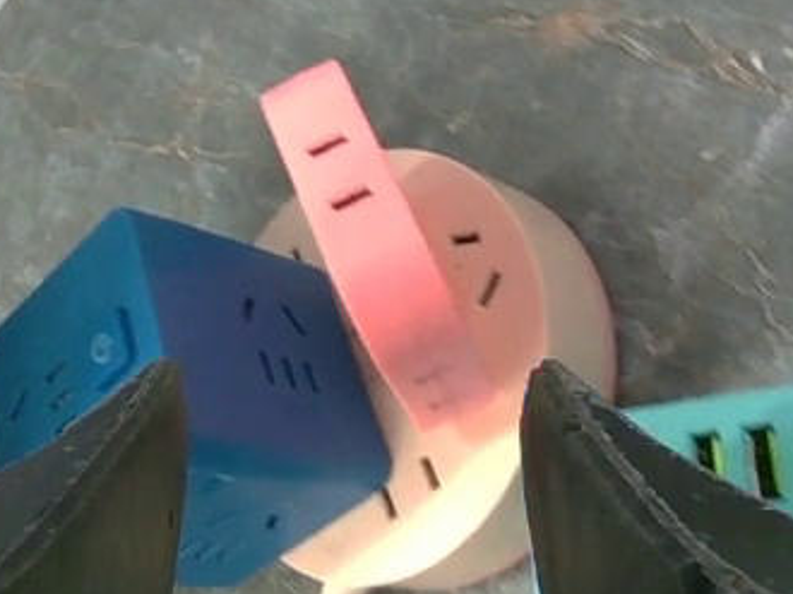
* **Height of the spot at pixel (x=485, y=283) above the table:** 35 millimeters.
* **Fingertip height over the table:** 95 millimeters.
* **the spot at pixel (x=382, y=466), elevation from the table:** 34 millimeters.
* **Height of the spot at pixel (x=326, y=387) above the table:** 48 millimeters.
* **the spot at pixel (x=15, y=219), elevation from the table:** 0 millimeters.
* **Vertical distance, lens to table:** 206 millimeters.
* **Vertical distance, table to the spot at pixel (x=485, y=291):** 35 millimeters.
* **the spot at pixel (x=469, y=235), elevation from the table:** 37 millimeters.
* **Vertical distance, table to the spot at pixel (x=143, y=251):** 87 millimeters.
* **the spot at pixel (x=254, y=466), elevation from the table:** 67 millimeters.
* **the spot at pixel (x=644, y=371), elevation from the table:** 0 millimeters.
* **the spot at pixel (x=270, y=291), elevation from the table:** 59 millimeters.
